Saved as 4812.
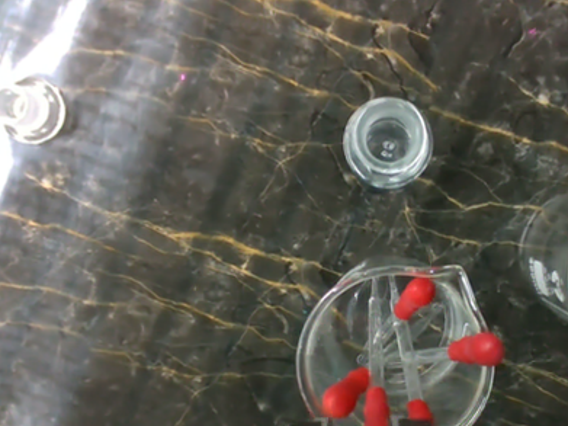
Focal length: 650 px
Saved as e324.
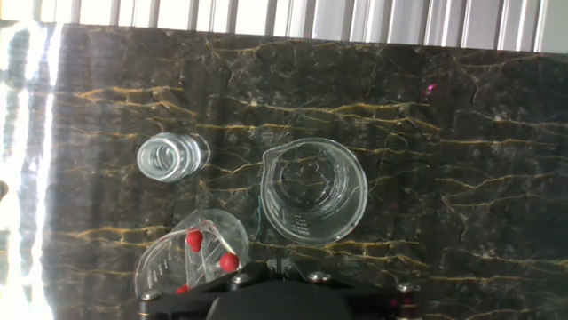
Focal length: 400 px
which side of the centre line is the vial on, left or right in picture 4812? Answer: right
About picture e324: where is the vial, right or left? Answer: left
